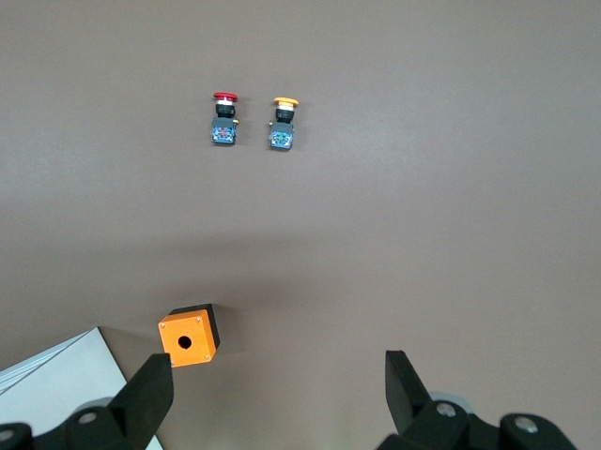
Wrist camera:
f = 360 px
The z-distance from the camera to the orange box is 575 millimeters.
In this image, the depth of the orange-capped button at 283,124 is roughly 569 millimeters.
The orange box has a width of 86 millimeters.
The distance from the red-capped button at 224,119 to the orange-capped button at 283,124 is 91 millimeters.
